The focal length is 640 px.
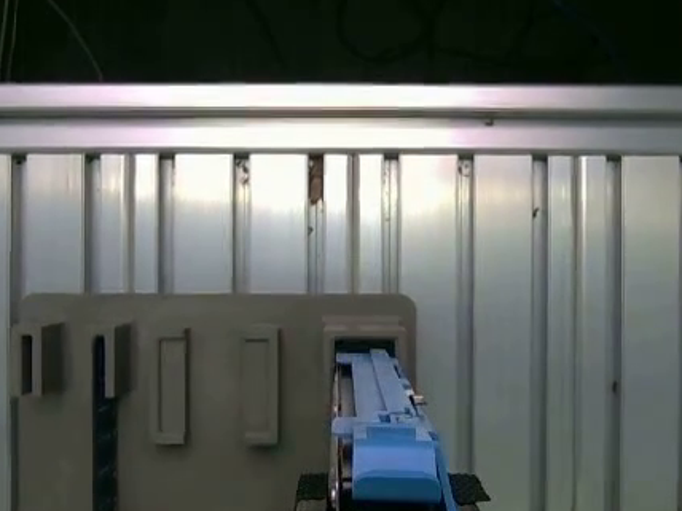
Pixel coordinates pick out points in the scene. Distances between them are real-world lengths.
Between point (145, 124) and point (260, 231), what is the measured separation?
0.276 ft

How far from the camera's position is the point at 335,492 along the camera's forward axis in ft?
0.475

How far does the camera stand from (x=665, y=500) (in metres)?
0.338

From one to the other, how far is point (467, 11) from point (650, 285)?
0.951m

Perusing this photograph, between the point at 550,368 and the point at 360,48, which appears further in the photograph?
the point at 360,48

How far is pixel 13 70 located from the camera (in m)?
1.192

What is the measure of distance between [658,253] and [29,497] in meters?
0.360

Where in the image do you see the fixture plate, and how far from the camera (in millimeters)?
[206, 507], 328 millimeters

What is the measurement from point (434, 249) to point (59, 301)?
7.84 inches

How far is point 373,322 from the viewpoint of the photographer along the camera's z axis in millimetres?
316

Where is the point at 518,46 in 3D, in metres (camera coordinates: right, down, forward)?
(0.329, -0.386, 1.166)

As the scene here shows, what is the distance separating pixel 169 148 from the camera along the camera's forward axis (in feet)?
1.112

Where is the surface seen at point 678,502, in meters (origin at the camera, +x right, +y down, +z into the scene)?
(0.183, 0.134, 0.340)

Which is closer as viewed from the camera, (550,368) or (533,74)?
(550,368)

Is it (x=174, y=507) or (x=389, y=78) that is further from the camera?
(x=389, y=78)

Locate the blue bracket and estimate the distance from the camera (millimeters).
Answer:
(391,483), 128 millimeters

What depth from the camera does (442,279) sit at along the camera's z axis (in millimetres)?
339

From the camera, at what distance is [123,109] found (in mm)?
338

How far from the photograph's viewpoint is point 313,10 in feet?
3.837
